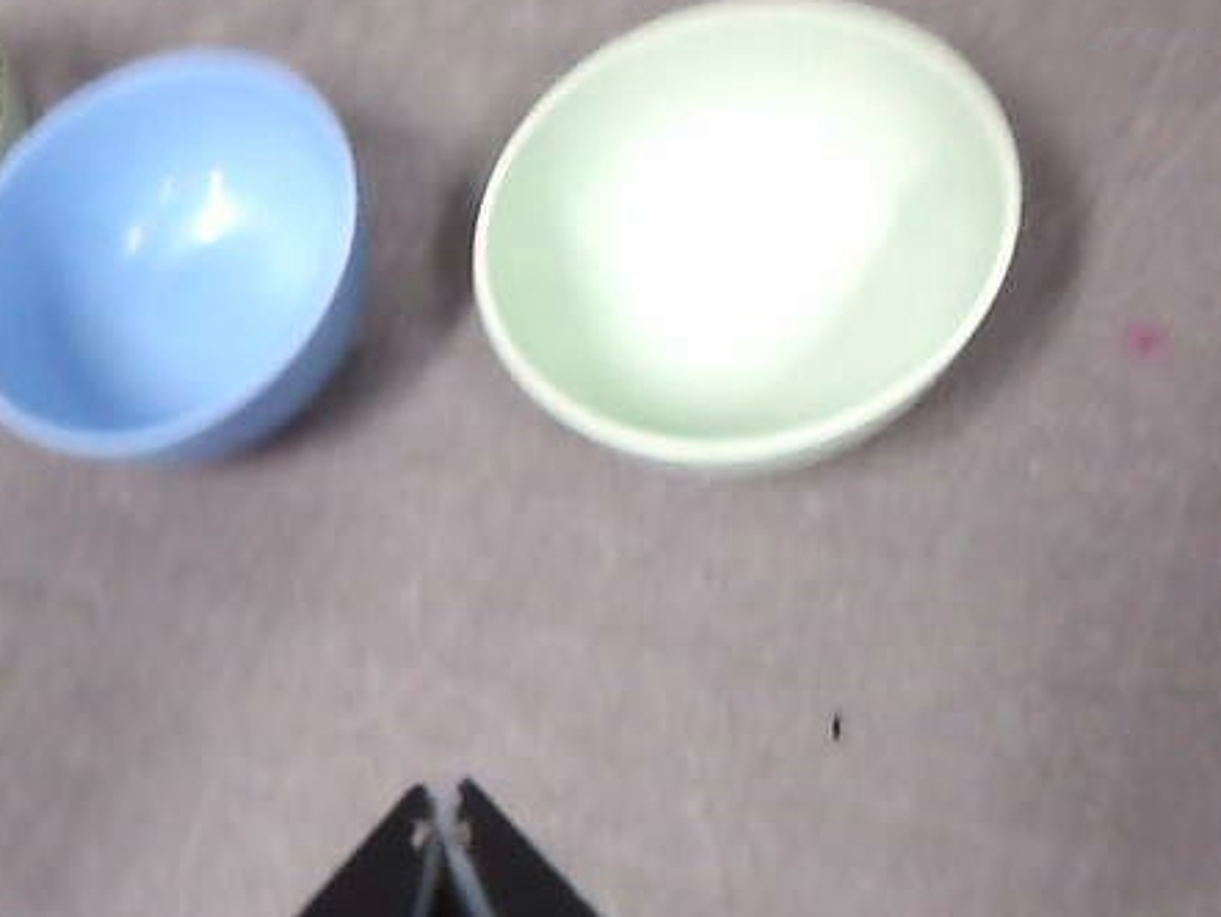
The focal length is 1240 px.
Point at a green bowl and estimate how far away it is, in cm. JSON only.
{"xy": [750, 214], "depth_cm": 37.6}
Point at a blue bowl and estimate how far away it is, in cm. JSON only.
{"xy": [161, 263], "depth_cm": 43.7}
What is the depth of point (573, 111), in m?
0.36
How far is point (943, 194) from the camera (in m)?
0.33
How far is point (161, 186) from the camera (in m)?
0.43
